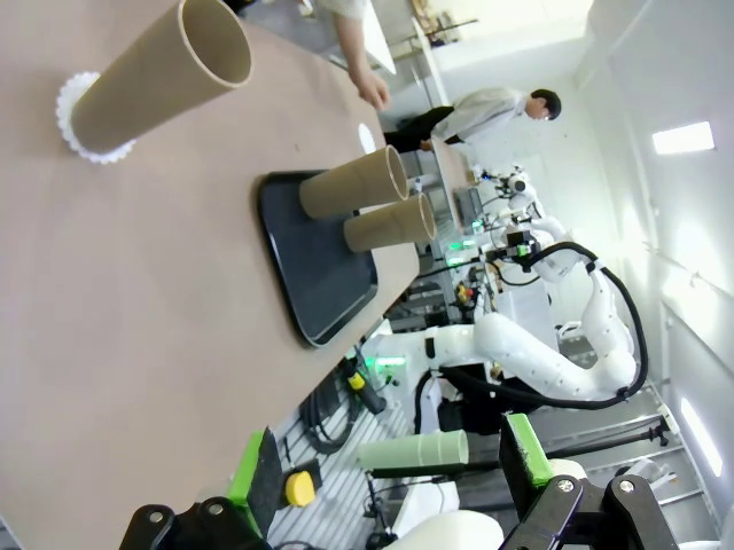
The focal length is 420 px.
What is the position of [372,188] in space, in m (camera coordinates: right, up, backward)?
(0.008, 0.136, -0.599)

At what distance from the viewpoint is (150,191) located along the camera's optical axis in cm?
37.3

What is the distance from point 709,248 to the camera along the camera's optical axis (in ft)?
7.72

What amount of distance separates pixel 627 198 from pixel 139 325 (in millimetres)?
4764

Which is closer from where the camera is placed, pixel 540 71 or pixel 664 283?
pixel 664 283

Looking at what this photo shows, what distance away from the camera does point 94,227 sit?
0.31 meters

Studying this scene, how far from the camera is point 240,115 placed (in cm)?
54.0

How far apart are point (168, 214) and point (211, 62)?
0.16 metres

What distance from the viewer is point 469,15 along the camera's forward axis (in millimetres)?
4199

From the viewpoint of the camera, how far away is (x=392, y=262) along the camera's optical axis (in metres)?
1.01

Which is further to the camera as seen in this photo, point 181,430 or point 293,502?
point 293,502

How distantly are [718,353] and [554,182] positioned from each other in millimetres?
3118

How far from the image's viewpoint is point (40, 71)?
251 mm

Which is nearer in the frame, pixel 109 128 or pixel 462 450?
pixel 109 128

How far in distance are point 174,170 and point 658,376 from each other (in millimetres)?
4850

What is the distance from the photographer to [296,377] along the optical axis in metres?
0.55

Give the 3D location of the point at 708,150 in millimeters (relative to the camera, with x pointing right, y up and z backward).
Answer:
(2255, 867, -1994)

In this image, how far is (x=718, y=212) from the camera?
2134 millimetres

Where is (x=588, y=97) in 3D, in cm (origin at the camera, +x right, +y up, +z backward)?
(264.8, 219.2, -416.2)

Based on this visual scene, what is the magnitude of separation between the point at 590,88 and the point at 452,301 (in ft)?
11.49

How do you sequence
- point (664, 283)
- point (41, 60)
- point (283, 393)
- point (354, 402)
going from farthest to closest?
point (664, 283) > point (354, 402) > point (283, 393) > point (41, 60)

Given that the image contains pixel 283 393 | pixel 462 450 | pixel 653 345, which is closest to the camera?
pixel 283 393

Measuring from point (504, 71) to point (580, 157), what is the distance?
63.89 inches
